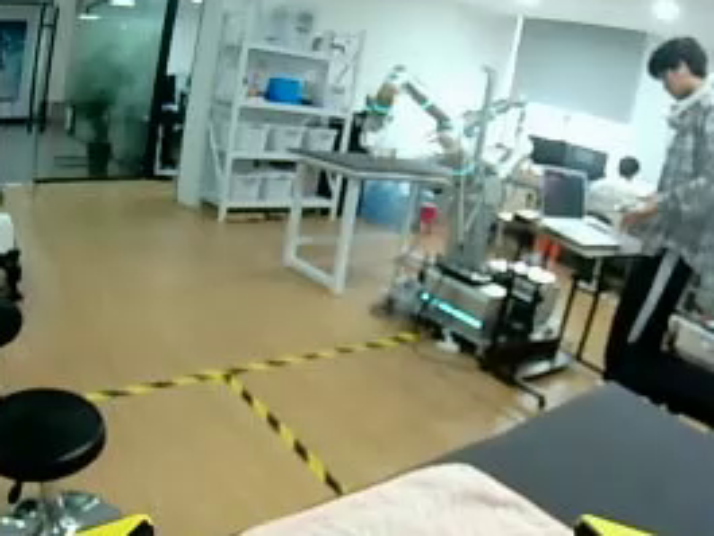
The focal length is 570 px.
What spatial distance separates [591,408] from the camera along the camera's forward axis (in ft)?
2.383

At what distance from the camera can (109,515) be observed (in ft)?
3.944

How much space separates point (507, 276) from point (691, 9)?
8.205 feet

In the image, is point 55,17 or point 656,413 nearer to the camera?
point 656,413

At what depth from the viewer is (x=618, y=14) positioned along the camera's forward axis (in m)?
3.758

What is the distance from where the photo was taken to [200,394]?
1853 millimetres

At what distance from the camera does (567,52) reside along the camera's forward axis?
4297mm

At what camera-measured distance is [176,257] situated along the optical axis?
9.917 feet

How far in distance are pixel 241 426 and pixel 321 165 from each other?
1527 millimetres

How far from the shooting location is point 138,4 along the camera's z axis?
3.913 meters

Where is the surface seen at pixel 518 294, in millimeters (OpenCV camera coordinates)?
(723, 116, 2485)

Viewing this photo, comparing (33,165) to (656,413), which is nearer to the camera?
(656,413)

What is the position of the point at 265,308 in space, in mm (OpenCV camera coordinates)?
(-420, 184, 2601)

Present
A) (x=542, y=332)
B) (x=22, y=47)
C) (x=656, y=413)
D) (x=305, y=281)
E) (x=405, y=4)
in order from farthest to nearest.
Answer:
(x=405, y=4) → (x=22, y=47) → (x=305, y=281) → (x=542, y=332) → (x=656, y=413)

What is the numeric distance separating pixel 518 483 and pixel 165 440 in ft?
4.275

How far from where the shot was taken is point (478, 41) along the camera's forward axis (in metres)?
4.588

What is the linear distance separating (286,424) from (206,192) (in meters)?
2.587

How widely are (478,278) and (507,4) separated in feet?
9.147

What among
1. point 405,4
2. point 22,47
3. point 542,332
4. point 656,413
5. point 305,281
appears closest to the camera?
point 656,413

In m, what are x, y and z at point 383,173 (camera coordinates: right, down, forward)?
(0.134, -0.471, 2.828)

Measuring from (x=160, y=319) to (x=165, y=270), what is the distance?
0.579m

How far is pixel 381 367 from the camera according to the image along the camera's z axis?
2.271m
